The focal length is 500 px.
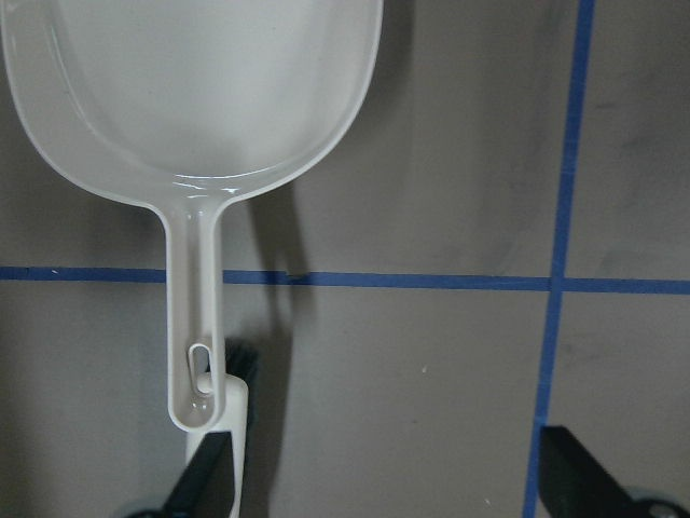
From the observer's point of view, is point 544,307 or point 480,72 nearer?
point 480,72

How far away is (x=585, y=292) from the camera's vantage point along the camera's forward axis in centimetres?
34.8

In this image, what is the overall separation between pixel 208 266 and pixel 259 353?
4.08 inches

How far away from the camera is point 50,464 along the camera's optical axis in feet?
1.29

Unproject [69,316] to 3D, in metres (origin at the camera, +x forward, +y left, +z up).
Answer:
(0.371, 0.206, -0.042)

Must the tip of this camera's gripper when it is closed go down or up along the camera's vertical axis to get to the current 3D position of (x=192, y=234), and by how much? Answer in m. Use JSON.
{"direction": "up", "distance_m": 0.073}

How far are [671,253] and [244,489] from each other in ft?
1.16

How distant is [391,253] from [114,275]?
201mm

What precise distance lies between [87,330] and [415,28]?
315mm

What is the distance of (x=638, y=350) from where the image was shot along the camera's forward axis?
0.35 meters

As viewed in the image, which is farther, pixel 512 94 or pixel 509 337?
pixel 509 337

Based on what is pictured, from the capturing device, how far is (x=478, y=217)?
0.34 m

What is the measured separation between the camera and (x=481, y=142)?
0.33 m

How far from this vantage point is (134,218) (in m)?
0.36

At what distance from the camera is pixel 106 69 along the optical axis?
0.33 meters

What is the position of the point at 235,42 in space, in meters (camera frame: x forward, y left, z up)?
(0.327, 0.072, 0.143)

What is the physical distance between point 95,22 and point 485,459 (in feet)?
1.34

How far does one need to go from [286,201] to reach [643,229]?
243 mm

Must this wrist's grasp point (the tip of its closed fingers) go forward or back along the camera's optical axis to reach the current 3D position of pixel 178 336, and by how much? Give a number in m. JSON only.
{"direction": "forward", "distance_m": 0.124}

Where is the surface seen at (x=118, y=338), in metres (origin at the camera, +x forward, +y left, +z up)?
(0.372, 0.170, -0.058)

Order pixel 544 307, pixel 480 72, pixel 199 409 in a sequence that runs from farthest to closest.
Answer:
pixel 544 307, pixel 480 72, pixel 199 409

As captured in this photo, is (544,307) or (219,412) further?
(544,307)

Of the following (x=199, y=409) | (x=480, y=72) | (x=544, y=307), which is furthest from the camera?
(x=544, y=307)

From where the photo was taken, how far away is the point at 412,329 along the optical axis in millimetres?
359

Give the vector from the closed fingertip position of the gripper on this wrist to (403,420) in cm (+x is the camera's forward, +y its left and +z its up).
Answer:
(21.1, -3.0, -6.1)

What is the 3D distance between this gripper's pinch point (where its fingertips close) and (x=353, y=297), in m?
0.20

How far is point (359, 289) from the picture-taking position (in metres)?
0.36
